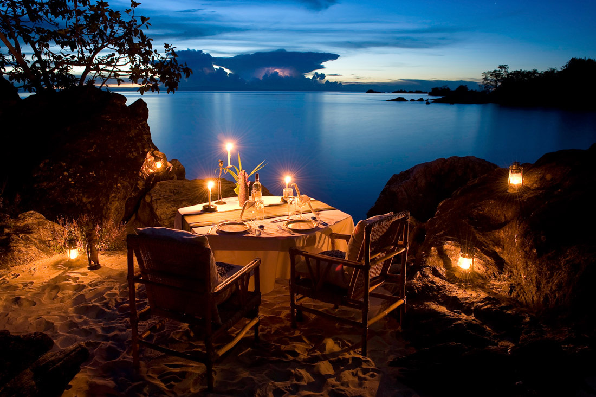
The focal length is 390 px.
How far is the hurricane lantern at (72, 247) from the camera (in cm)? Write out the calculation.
Edge pixels: (71, 238), (73, 259)
Real size ≈ 23.8 cm
Size in the image = √((73 - 71)² + (259 - 238)²) = 21 px
Depth = focal length × real size / size in the image = 390 × 23.8 / 21 = 442.0 cm
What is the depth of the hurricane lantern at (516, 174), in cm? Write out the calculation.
Edge pixels: (515, 161), (515, 188)
Real size ≈ 26.3 cm
Size in the image = 188 - 161 = 27 px
Depth = focal length × real size / size in the image = 390 × 26.3 / 27 = 379.9 cm
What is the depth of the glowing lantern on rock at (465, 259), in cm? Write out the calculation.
Edge pixels: (466, 249), (466, 269)
Real size ≈ 18.1 cm
Size in the image = 269 - 249 = 20 px
Depth = focal length × real size / size in the image = 390 × 18.1 / 20 = 353.0 cm
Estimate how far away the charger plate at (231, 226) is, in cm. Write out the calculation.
Edge pixels: (215, 227), (251, 227)
Real size ≈ 29.5 cm
Size in the image = 251 - 215 = 36 px
Depth = focal length × real size / size in the image = 390 × 29.5 / 36 = 319.6 cm
